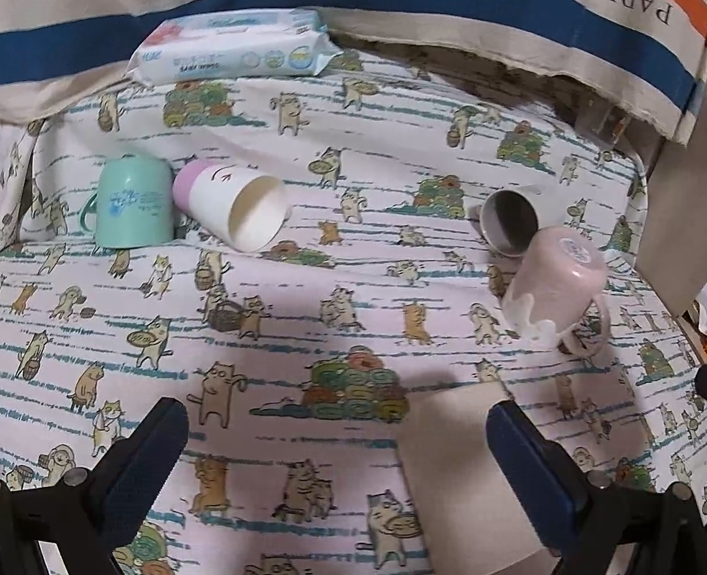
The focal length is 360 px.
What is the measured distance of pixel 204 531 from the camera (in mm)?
157

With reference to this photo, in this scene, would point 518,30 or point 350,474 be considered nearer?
point 350,474

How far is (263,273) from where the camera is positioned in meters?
0.298

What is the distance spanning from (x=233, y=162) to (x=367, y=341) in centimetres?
25.0

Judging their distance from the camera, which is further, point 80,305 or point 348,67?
point 348,67

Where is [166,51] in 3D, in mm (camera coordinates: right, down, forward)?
(-178, -234, 253)

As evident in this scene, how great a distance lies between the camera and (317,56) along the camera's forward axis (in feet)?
0.981

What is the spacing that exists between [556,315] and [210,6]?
0.509 m

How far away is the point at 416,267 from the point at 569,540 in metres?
0.307

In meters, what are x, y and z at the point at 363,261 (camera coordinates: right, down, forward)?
(0.010, -0.025, 0.348)

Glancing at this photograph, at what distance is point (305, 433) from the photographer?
0.715 feet

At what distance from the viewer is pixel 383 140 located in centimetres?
37.5

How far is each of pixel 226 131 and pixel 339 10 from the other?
7.88 inches

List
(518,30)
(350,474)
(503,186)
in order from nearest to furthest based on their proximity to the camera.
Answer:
(350,474)
(518,30)
(503,186)

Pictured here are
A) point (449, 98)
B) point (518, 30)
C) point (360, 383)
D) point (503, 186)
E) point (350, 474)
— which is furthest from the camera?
point (503, 186)

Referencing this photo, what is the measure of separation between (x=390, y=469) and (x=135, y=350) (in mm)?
210

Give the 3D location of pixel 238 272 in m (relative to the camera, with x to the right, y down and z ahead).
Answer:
(-0.099, -0.013, 0.296)

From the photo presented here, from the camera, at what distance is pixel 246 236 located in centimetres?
35.0

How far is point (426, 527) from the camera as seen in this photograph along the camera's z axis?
166 mm

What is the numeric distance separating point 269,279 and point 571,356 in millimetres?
298

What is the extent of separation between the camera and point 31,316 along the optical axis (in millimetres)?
232

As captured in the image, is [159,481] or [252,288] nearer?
[159,481]

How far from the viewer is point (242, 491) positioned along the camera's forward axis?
18.1 centimetres
